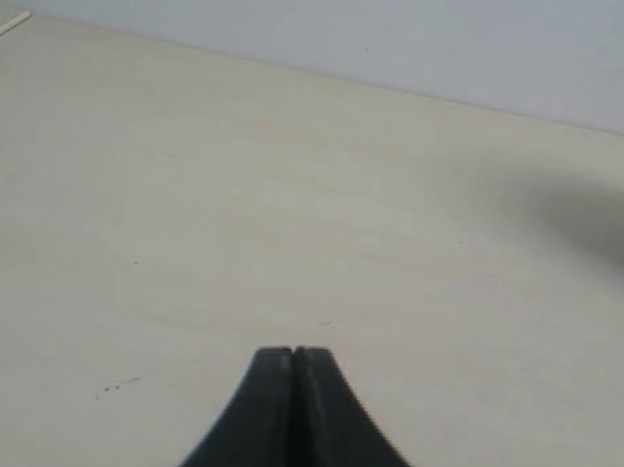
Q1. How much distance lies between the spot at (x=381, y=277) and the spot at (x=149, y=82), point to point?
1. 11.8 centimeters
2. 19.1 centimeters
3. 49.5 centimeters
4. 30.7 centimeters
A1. 4. 30.7 centimeters

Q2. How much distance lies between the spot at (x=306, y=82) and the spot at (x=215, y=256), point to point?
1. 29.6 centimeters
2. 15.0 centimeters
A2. 1. 29.6 centimeters

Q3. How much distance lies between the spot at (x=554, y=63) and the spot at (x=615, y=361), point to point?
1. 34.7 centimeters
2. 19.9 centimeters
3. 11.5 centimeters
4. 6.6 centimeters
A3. 1. 34.7 centimeters

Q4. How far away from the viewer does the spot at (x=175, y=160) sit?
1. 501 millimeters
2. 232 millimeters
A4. 1. 501 millimeters

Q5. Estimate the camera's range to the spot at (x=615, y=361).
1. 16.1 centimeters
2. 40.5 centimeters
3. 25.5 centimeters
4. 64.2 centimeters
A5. 2. 40.5 centimeters

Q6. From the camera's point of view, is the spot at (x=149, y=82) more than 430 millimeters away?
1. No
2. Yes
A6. 2. Yes

